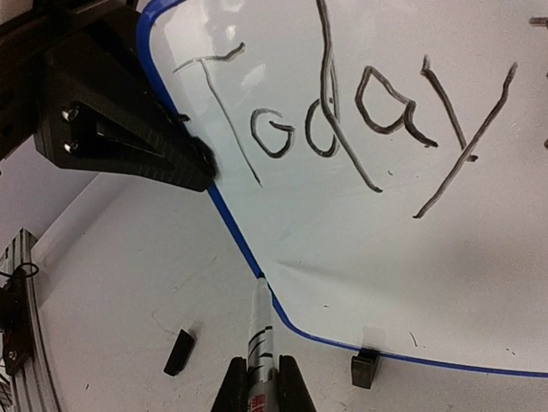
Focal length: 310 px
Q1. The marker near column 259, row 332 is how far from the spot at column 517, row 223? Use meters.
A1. 0.097

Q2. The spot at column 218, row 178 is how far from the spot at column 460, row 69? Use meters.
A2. 0.097

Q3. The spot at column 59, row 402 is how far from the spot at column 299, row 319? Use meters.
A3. 0.314

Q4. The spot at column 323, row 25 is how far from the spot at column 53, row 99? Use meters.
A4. 0.097

